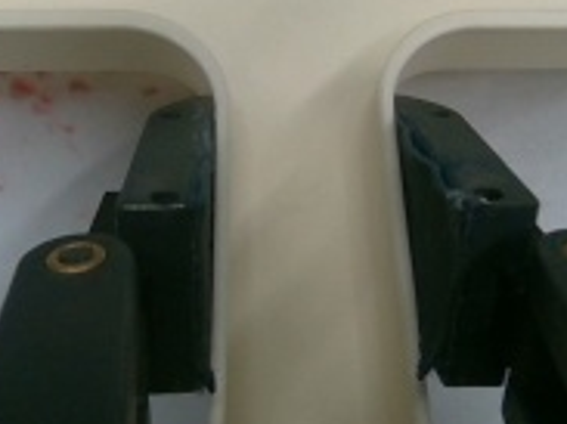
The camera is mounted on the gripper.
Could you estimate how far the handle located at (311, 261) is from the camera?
about 9.9 cm
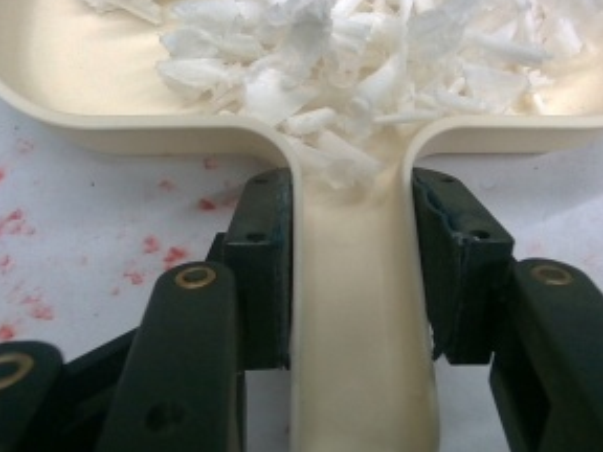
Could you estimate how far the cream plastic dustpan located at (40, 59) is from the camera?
about 11.1 cm
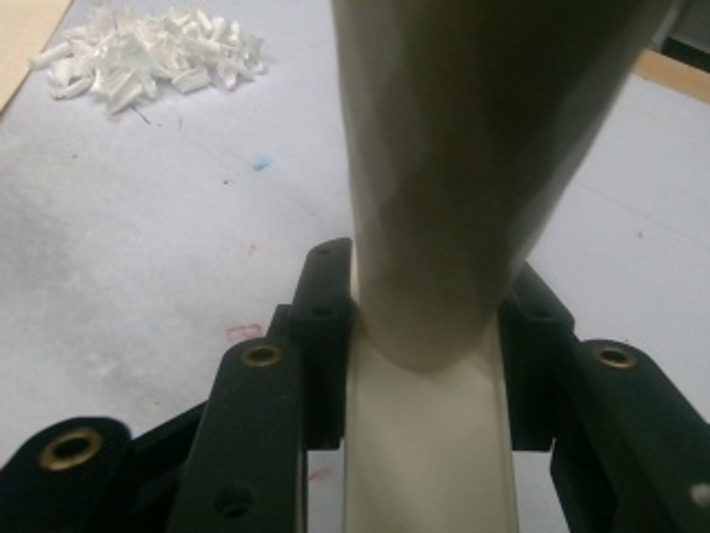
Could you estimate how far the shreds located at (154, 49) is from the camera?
about 29.8 cm
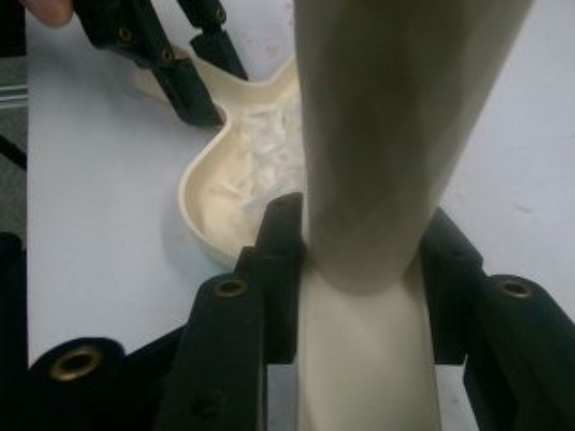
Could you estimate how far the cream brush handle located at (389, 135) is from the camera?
about 5.4 cm
